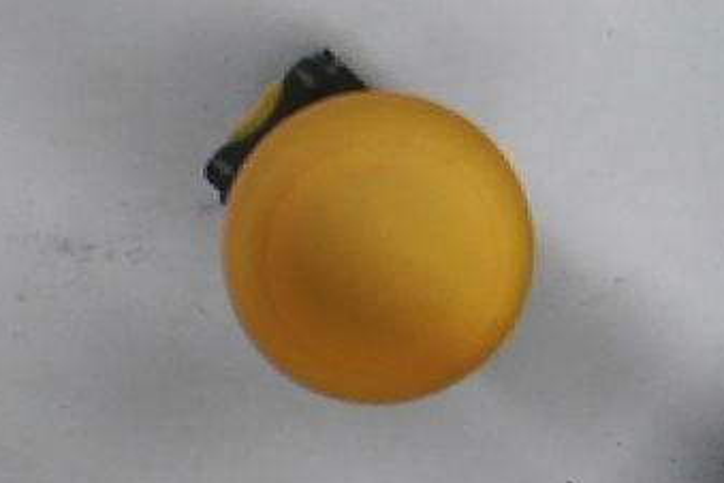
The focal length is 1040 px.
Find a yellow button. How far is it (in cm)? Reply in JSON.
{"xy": [376, 248], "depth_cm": 12.4}
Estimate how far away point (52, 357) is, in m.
0.199
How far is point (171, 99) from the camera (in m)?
0.189
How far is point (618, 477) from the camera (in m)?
0.223
